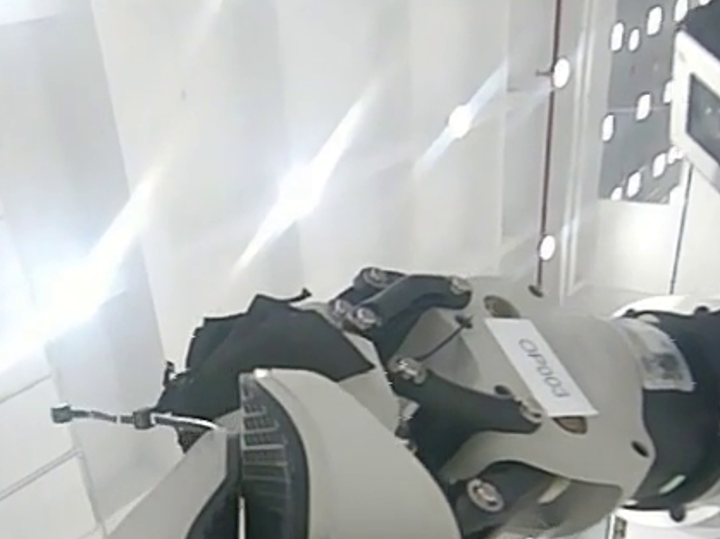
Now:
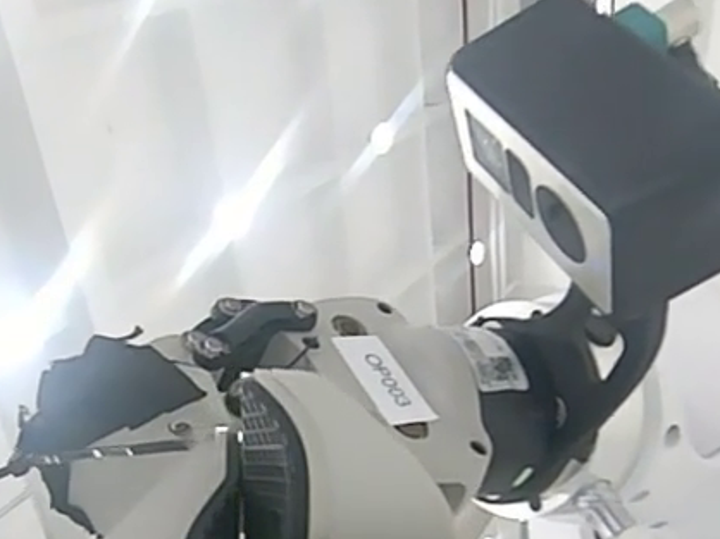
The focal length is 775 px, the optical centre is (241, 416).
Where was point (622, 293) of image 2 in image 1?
out of view
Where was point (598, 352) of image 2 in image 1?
out of view
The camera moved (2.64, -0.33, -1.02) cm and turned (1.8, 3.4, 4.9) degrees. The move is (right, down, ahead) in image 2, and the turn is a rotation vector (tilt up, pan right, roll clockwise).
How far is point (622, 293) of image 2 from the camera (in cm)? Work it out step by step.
Same point in image 1: out of view, so can't triangulate
Estimated depth ≈ 15.8 cm
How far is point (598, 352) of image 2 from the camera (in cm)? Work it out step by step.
Same point in image 1: out of view, so can't triangulate
Estimated depth ≈ 23.2 cm
